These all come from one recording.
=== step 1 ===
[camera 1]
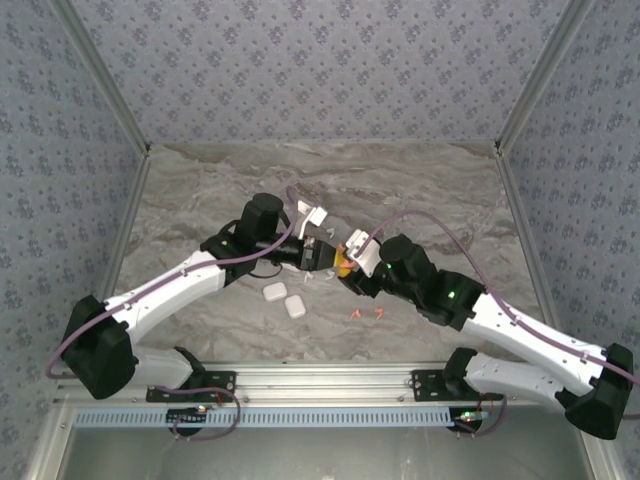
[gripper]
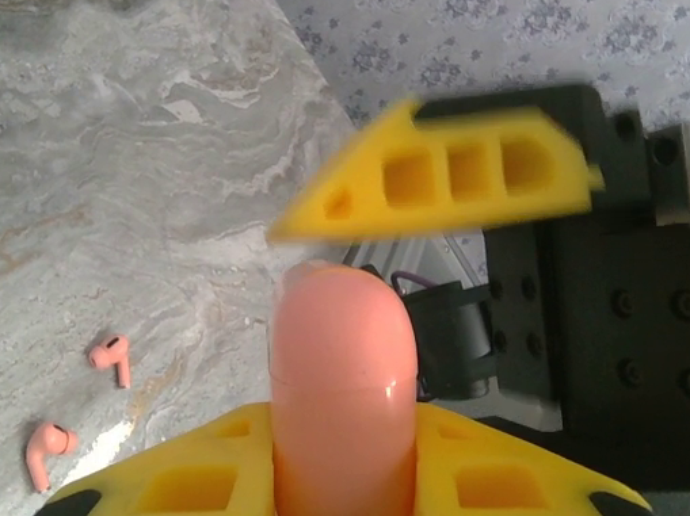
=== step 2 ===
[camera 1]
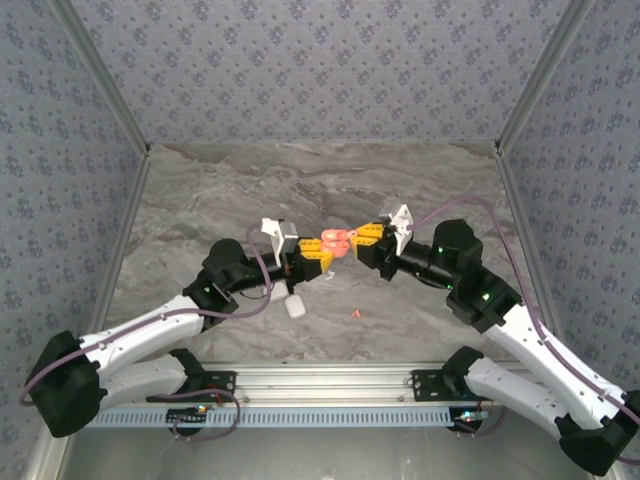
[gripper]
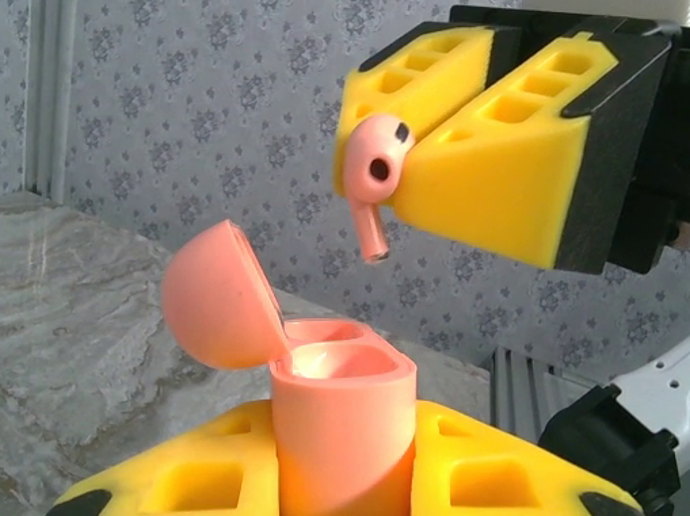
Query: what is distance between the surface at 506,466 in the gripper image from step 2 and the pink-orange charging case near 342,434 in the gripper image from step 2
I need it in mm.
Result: 22 mm
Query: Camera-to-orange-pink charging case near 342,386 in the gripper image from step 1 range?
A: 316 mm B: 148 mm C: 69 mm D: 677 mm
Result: C
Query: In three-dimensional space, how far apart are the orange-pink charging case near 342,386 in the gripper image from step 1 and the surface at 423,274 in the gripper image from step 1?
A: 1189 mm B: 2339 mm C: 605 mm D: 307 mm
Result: C
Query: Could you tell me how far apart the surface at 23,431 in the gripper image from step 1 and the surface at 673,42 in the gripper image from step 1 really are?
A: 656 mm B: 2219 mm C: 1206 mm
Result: A
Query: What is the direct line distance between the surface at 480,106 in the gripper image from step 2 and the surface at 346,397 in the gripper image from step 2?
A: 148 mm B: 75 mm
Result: B
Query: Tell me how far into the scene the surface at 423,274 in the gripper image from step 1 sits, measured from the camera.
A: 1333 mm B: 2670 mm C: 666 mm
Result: C
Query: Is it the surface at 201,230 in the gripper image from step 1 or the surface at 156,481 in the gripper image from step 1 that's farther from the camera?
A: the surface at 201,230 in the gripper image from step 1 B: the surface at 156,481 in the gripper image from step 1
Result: A
